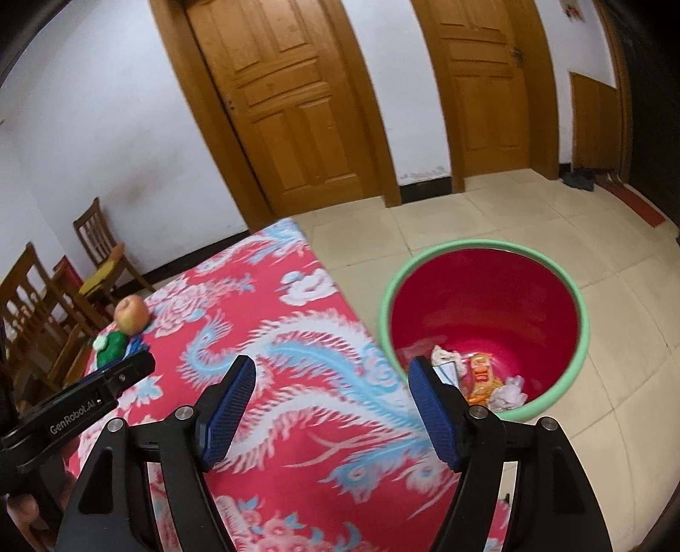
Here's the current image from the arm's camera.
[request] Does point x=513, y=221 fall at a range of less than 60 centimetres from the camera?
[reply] No.
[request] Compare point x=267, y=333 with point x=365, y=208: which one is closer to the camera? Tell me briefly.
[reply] Should be point x=267, y=333.
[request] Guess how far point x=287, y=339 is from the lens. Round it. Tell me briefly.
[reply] Maybe 27 centimetres.
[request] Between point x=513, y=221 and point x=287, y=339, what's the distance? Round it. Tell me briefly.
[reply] About 140 centimetres apart.
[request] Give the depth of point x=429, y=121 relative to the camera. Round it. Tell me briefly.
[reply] Maybe 118 centimetres.
